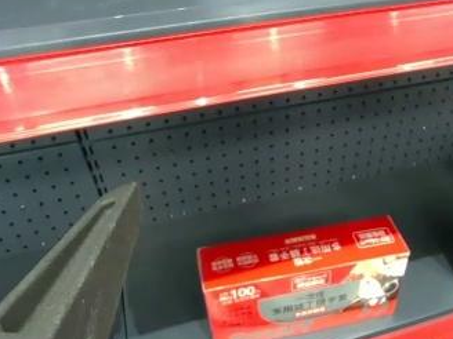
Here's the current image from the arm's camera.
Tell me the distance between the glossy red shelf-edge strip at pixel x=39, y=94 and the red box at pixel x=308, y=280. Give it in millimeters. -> It's about 346 millimeters.
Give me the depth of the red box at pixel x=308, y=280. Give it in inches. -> About 20 inches from the camera.
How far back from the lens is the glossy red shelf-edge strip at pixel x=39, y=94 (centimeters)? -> Estimated at 23 centimeters.
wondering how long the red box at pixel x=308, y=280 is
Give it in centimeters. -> Estimated 24 centimeters.
